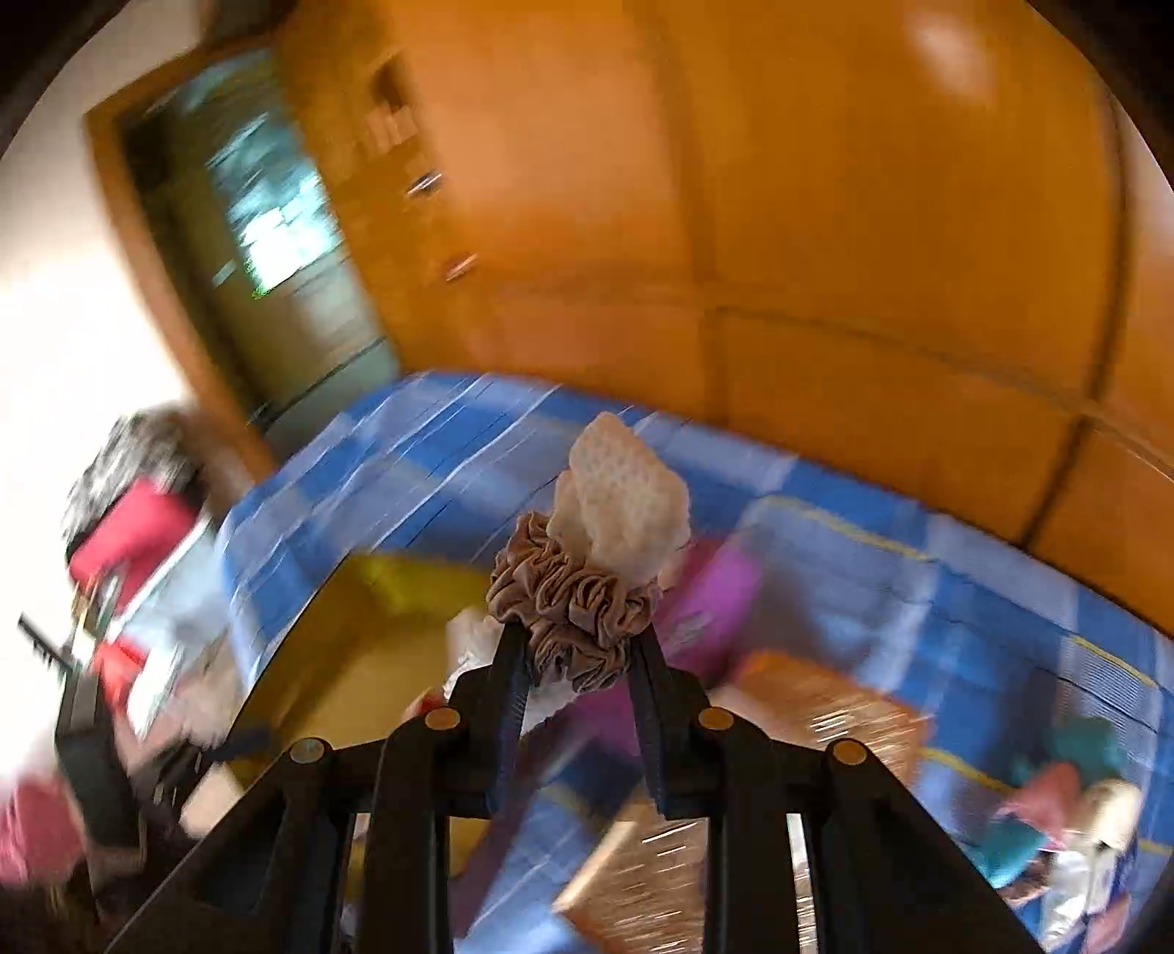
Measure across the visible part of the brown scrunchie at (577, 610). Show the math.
Physical size ≈ 4.1 cm
Edge pixels: (494, 570), (628, 653)
Size in pixels = √((628 − 494)² + (653 − 570)²) = 158 px
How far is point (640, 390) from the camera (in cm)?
55.1
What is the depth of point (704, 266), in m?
0.37
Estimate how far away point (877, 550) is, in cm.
32.3
